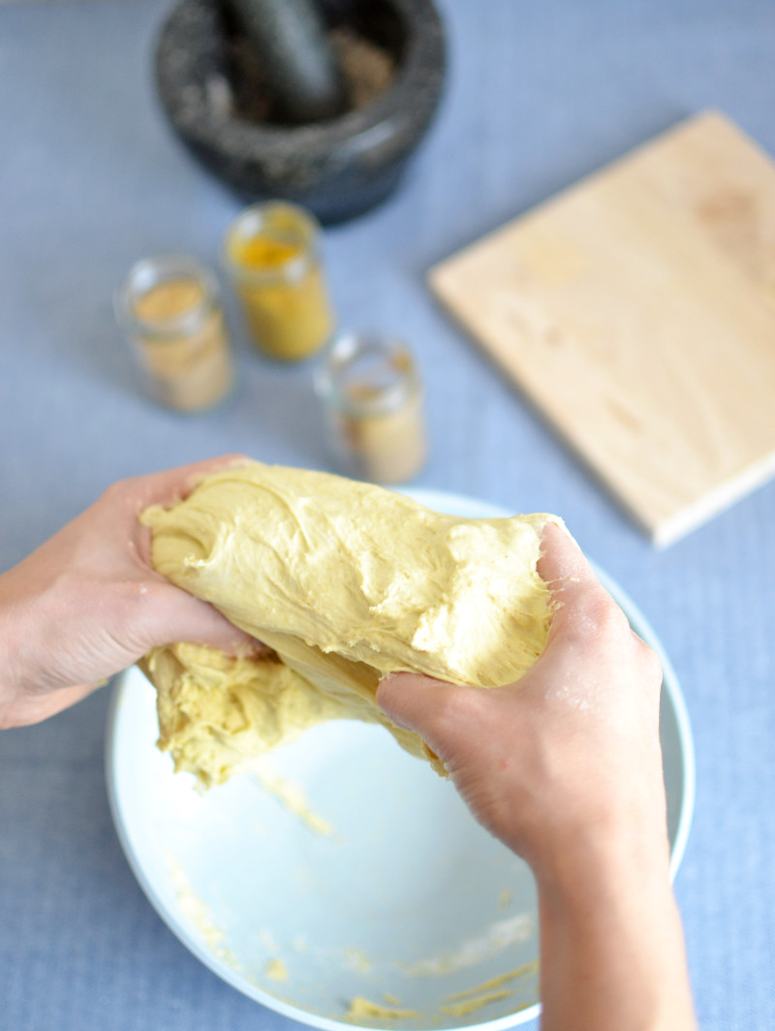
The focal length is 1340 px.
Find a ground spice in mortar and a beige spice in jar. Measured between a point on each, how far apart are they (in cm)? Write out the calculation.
Ground spice in mortar: at (258, 94), depth ≈ 77.8 cm
Beige spice in jar: at (179, 337), depth ≈ 68.2 cm
Difference across the image ≈ 15.7 cm
Depth difference = 77.8 - 68.2 = 9.6 cm
Total distance = sqrt(difference across the image^2 + depth difference^2) = sqrt(15.7^2 + 9.6^2) = 18.4 cm
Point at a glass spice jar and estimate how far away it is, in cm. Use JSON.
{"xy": [279, 279], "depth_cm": 68.5}
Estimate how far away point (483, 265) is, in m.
0.740
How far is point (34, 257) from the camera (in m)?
0.789
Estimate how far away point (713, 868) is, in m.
0.585
